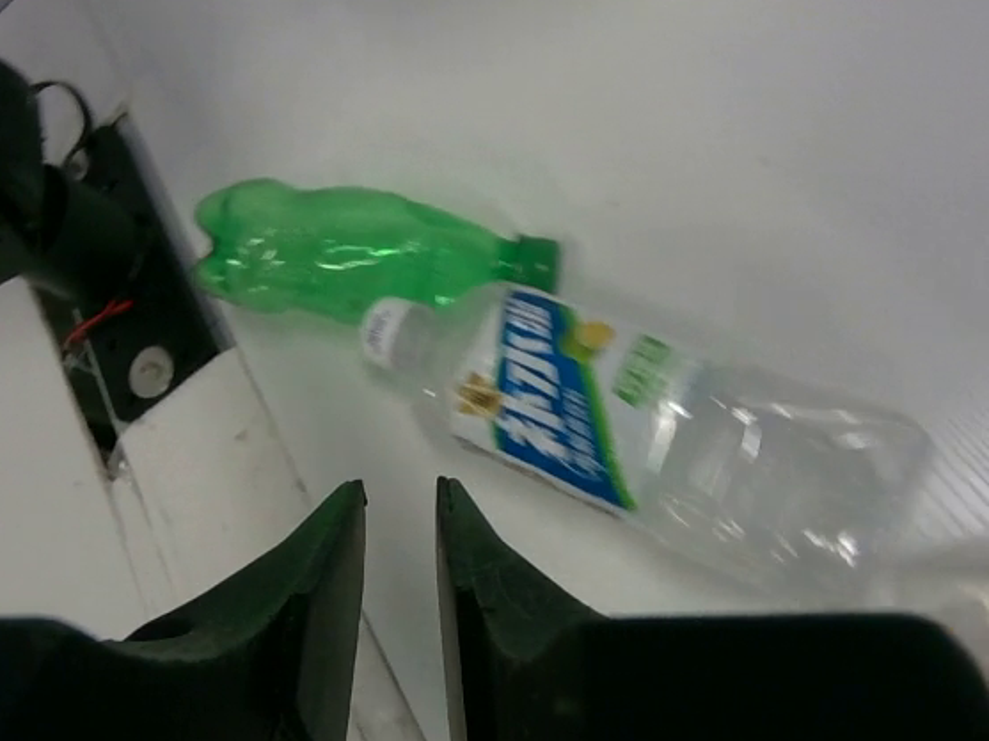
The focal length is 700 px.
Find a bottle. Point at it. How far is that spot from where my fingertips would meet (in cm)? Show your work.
Where the fingertips would meet: at (399, 496), depth ≈ 14.9 cm
Bottle: at (336, 249), depth ≈ 29.8 cm
Ahead = object depth − fingertip depth = 29.8 − 14.9 = 14.9 cm
Right of the fingertips ≈ -3.2 cm
Down from the fingertips ≈ -8.5 cm
Total distance = √(ahead² + right² + down²) = √(14.9² + (-3.2)² + (-8.5)²) = 17.4 cm
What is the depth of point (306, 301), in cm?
31.2
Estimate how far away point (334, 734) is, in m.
0.12
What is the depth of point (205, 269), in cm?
31.4
